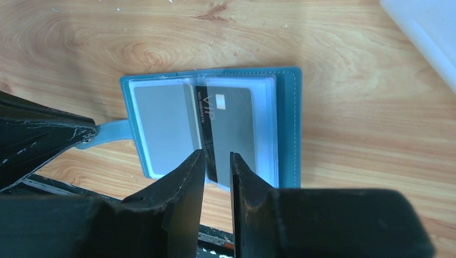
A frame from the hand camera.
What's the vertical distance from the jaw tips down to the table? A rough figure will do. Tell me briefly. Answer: I'd estimate 5 cm.
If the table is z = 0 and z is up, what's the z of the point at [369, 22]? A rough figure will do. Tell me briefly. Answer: Its height is 0 cm.
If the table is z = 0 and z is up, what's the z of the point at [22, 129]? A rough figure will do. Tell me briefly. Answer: It's 7 cm up.
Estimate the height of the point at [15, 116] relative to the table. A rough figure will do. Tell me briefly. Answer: It's 8 cm up.
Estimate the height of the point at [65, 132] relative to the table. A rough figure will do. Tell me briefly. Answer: It's 5 cm up.
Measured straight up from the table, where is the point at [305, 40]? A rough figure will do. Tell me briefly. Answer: It's 0 cm up.
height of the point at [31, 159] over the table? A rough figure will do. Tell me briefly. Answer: It's 7 cm up.
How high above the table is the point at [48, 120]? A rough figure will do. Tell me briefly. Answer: It's 6 cm up.
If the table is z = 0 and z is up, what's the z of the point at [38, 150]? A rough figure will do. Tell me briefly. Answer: Its height is 6 cm.
